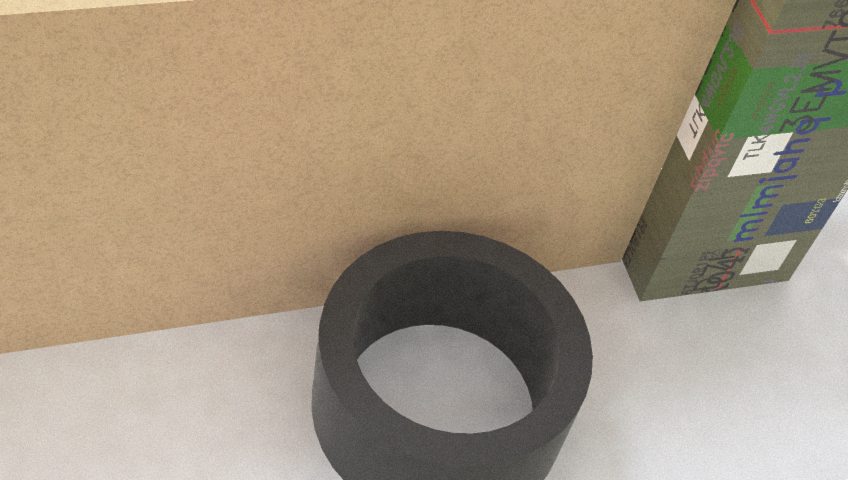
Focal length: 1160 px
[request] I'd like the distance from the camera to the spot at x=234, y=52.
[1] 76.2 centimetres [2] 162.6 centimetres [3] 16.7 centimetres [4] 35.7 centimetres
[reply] [4]
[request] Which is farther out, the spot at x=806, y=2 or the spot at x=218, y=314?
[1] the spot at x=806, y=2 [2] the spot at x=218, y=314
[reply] [2]
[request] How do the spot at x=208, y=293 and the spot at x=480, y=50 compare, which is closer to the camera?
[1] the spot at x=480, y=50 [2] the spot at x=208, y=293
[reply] [1]
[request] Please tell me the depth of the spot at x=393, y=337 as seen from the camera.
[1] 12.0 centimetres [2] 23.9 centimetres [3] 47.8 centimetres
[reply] [3]
